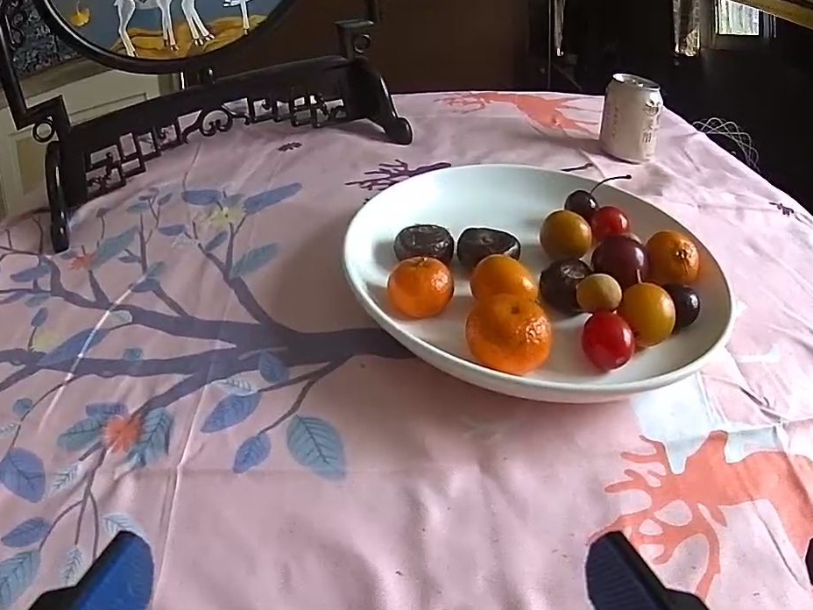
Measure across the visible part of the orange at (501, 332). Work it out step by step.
True size ≈ 4.5 cm
Endpoints: (466, 325), (551, 342)
Apparent size = √((551 - 466)² + (342 - 325)²) = 87 px
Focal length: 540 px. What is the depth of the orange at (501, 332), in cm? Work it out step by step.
Depth = focal length · true size / apparent size = 540 · 4.5 / 87 = 27.9 cm
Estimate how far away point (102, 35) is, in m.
0.39
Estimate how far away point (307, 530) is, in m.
0.23
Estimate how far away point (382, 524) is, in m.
0.23
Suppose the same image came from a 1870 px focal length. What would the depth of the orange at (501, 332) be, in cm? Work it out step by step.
Depth = focal length · true size / apparent size = 1870 · 4.5 / 87 = 96.7 cm
